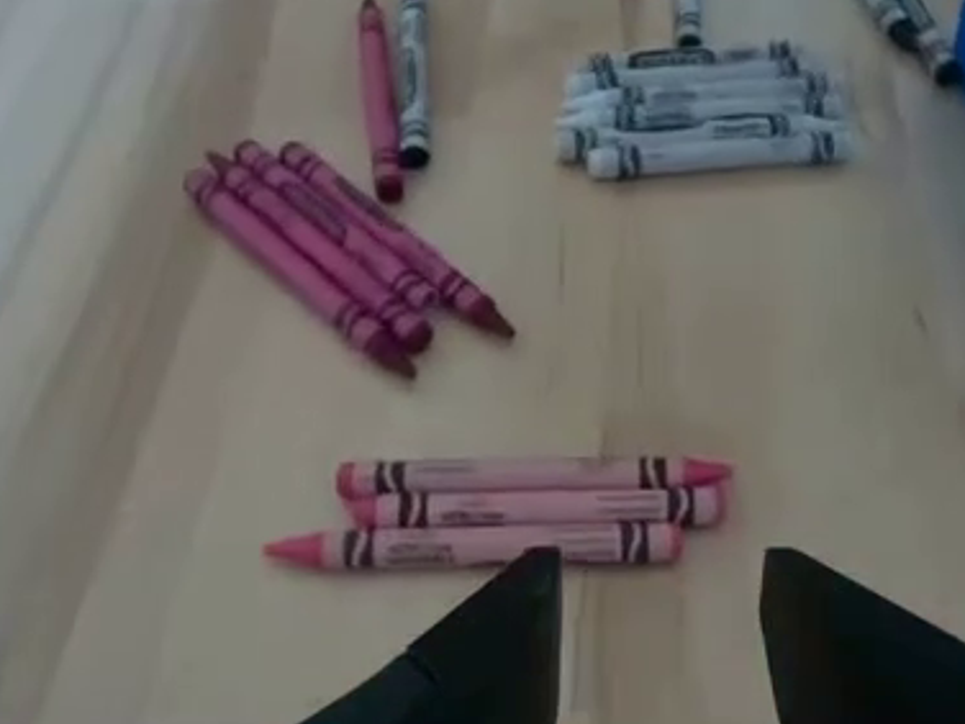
**If you reflected this image in a mirror held along its bottom edge, would the reflection show the pink crayon at [470, 301] to the left or right of the magenta crayon at [224, 209]?**
Right

**If a caption for this image read 'the pink crayon at [470, 301] is on the right, the magenta crayon at [224, 209] is on the left', would the caption contain an error?**
No

**Relative to the gripper in the camera image, which side does the grey crayon at [419, 50] occupy, right or left?**
Left

**If this photo were printed mirror-reversed across a two-page spread, which page would the maroon crayon at [322, 250] be on, right or left?**
Right

